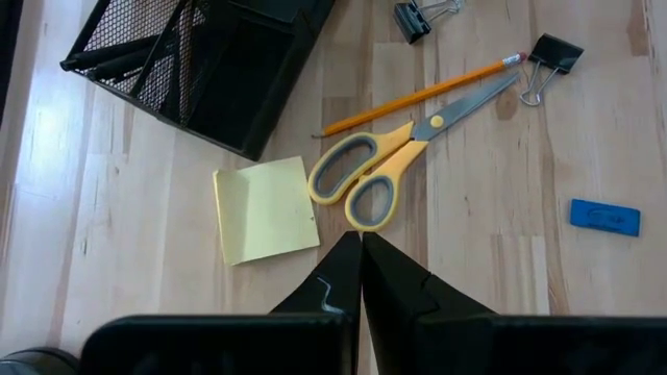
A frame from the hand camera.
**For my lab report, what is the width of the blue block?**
~1.9 centimetres.

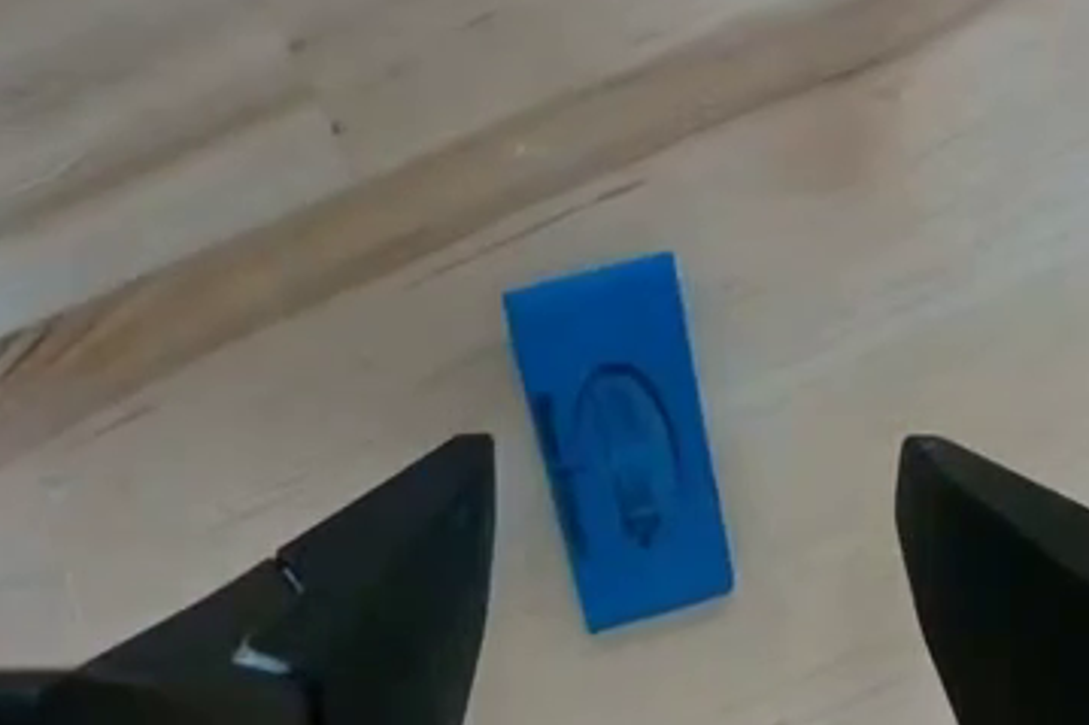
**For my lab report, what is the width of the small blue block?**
~1.9 centimetres.

